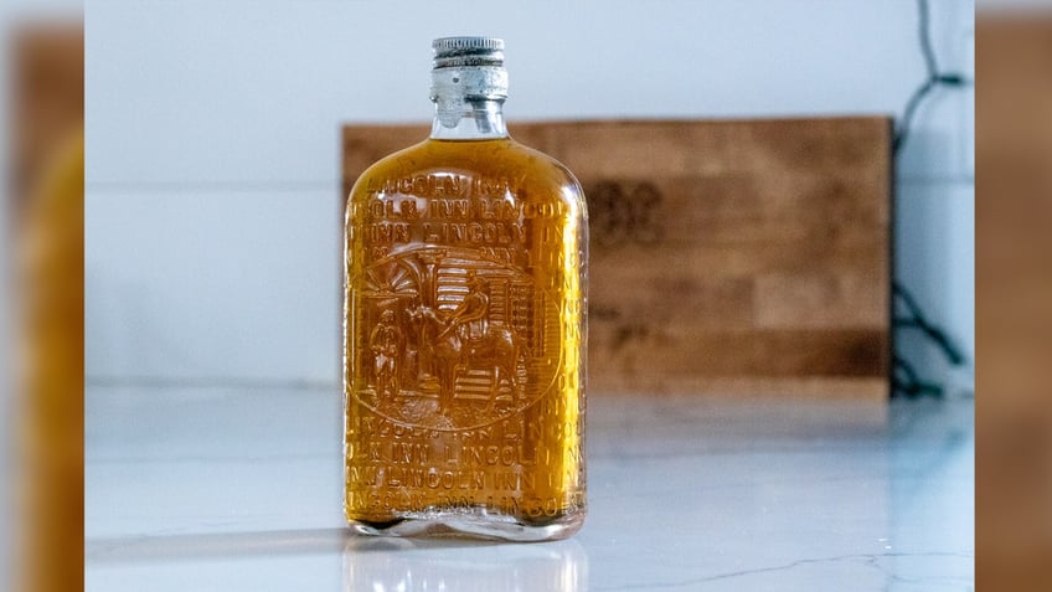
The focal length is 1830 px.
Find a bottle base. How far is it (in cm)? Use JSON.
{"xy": [472, 526], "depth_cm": 70.0}
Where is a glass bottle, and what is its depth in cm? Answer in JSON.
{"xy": [467, 324], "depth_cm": 69.7}
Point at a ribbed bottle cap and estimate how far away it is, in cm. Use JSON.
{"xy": [468, 52], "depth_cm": 70.0}
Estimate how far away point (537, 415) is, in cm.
69.2
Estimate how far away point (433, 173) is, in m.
0.705
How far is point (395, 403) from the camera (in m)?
0.701
